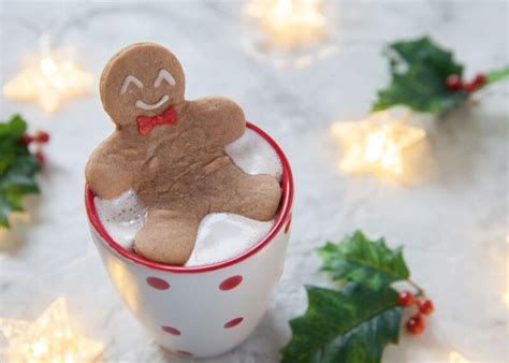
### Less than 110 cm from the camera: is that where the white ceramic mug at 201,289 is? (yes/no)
Yes.

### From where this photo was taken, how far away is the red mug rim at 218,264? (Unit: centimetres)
Approx. 44.5 cm.

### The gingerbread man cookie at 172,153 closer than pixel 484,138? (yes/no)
Yes.

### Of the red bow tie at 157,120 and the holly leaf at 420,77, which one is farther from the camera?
The holly leaf.

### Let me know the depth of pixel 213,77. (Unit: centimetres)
Approx. 64.7 cm.

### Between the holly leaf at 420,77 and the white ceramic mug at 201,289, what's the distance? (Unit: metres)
Approx. 0.224 m.

